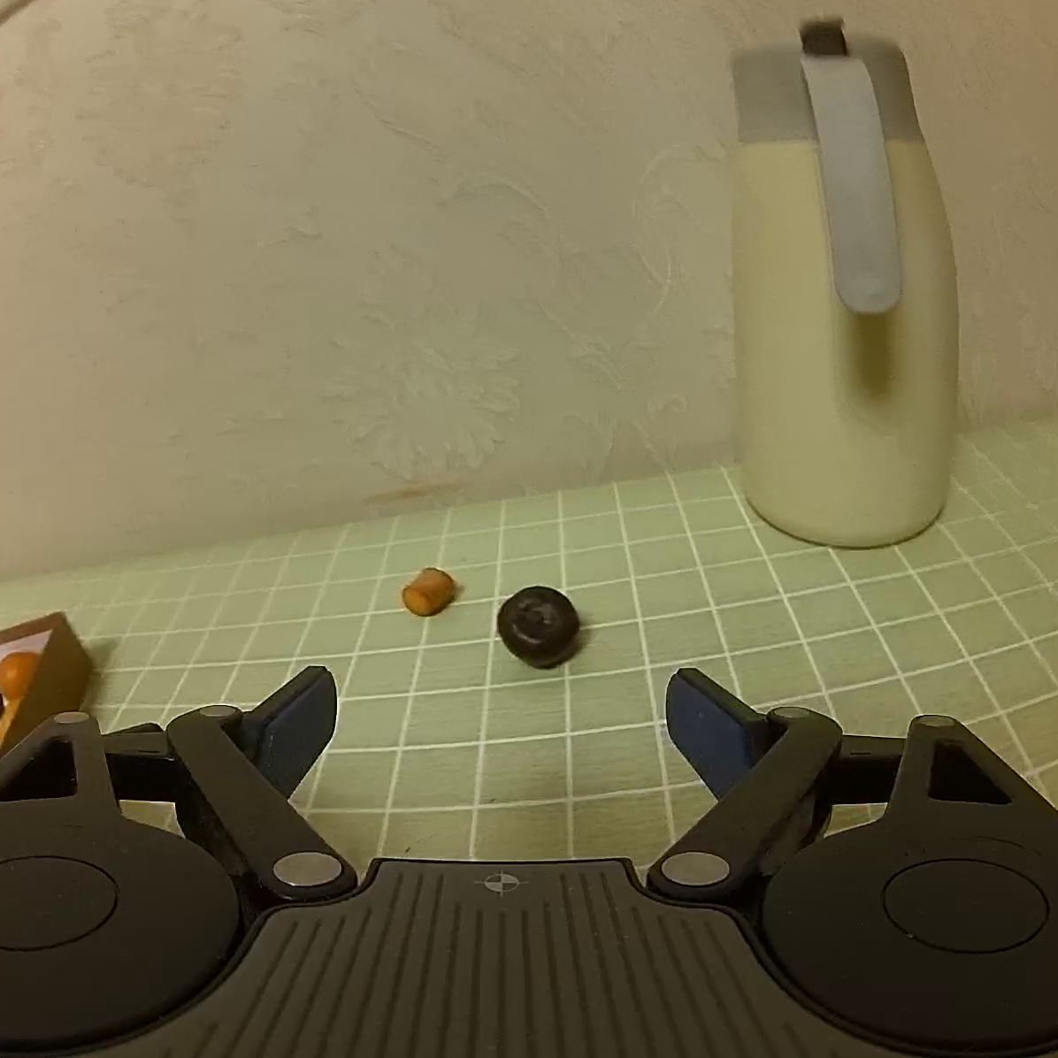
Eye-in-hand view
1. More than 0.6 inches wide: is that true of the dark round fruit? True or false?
True
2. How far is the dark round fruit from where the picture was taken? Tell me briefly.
Close to 12.1 inches.
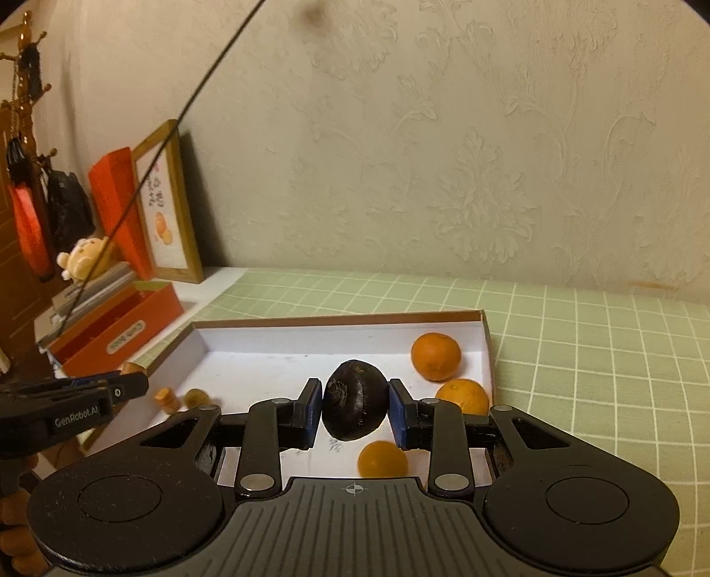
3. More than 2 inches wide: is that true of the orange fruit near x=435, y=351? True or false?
False
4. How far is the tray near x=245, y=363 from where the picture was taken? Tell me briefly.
Close to 13.8 inches.
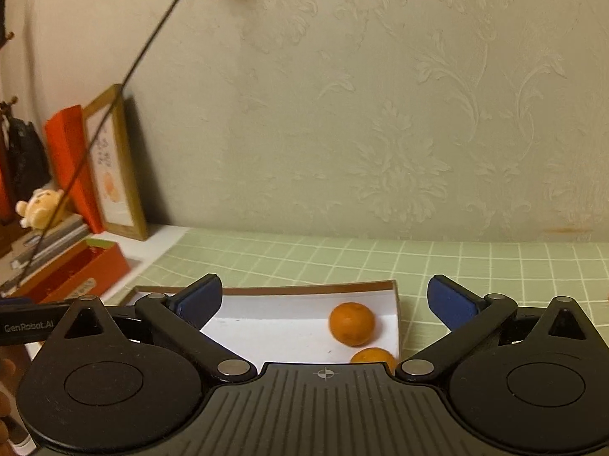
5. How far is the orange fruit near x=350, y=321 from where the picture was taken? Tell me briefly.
Close to 10.1 inches.
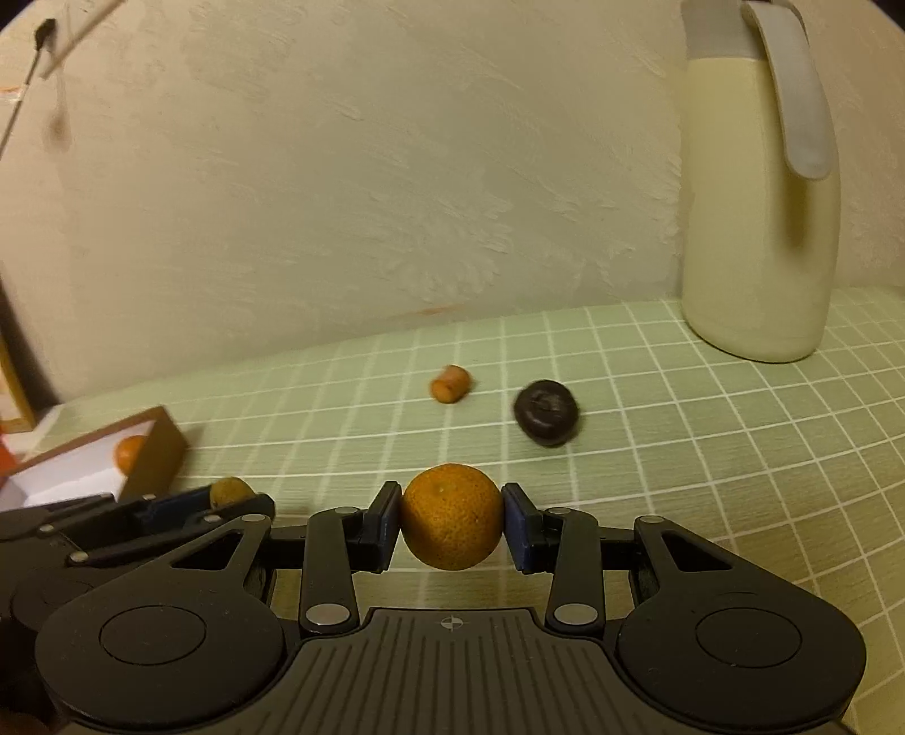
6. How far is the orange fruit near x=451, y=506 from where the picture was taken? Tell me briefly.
Close to 4.7 inches.
